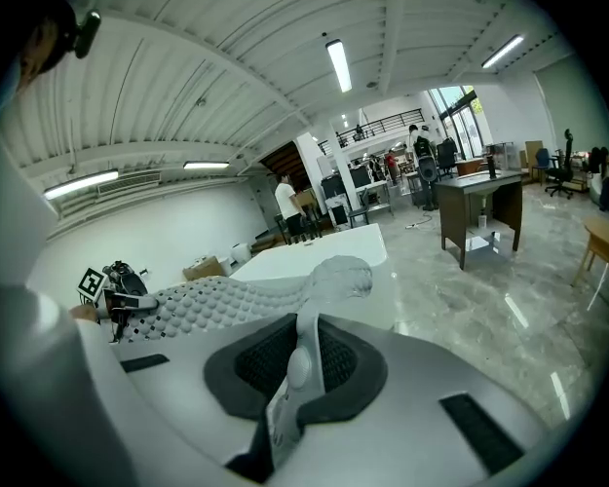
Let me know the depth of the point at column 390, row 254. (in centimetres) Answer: Approximately 172.7 cm.
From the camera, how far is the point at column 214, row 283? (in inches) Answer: The camera is 14.3 in from the point at column 214, row 283.
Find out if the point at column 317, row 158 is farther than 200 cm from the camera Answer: yes
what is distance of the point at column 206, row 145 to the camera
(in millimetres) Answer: It's 2240 mm away.
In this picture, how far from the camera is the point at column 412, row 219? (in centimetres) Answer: Depth: 238.9 cm.
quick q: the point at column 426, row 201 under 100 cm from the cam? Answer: no
